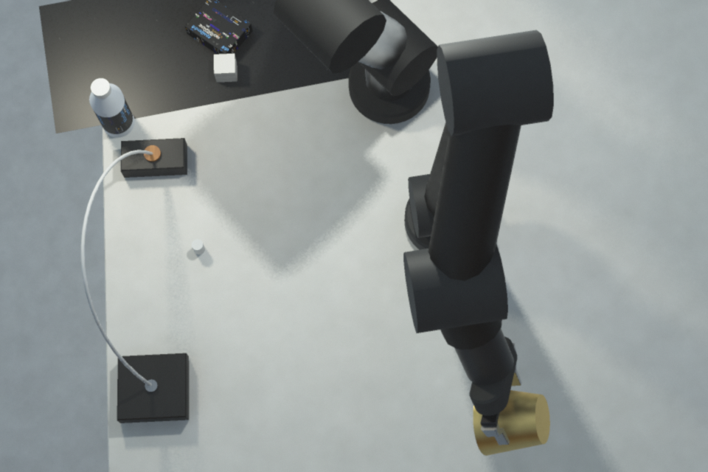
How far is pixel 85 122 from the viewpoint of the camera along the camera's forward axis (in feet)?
6.73

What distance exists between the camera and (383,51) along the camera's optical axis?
5.860ft

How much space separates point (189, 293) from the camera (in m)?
1.96

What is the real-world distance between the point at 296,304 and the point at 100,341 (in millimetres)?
1000

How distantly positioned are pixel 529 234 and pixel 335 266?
1.060 ft

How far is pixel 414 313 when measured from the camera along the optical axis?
1.38m

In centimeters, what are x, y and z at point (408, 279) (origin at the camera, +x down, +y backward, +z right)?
(5.0, -139.2, 6.4)

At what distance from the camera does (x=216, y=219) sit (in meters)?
2.00

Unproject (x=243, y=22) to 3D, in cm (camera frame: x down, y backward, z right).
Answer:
(-36.8, -207.2, -19.1)

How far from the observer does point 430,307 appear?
1.36 metres

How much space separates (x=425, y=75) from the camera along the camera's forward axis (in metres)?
2.03

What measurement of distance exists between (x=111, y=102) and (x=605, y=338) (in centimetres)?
87.8

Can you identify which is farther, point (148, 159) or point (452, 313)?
point (148, 159)

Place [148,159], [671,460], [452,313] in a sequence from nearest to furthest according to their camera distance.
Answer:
[452,313] < [671,460] < [148,159]

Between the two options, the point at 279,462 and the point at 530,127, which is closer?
the point at 279,462

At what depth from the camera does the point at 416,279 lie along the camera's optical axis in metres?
1.36

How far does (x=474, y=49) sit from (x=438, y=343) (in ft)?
2.54
